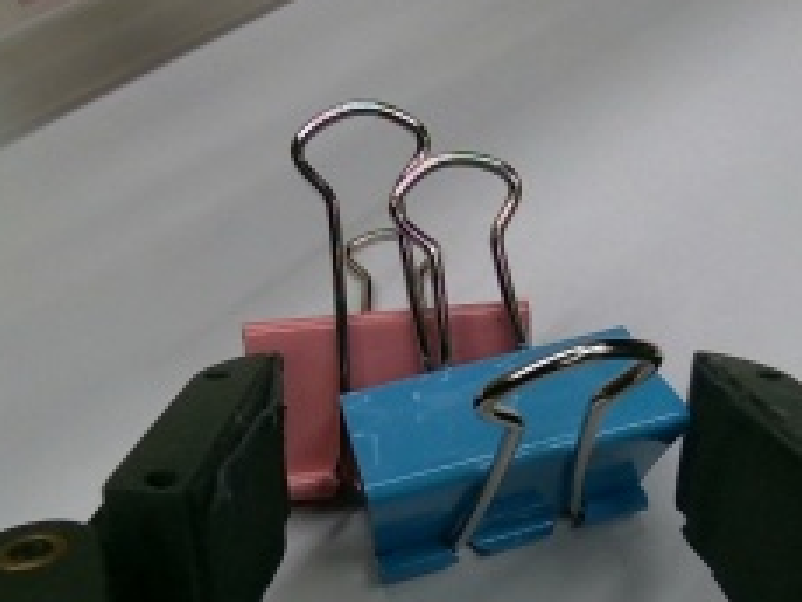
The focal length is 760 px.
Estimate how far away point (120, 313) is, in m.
0.136
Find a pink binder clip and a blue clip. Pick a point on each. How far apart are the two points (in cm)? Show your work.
Pink binder clip: pixel (348, 348), depth: about 10.3 cm
Blue clip: pixel (471, 488), depth: about 9.7 cm
Gap in the image plane: about 2.4 cm
Depth gap = 10.3 - 9.7 = 0.6 cm
Distance = sqrt(gap in the image plane^2 + depth gap^2) = sqrt(2.4^2 + 0.6^2) = 2.5 cm
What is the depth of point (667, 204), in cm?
15.0
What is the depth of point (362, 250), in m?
0.143
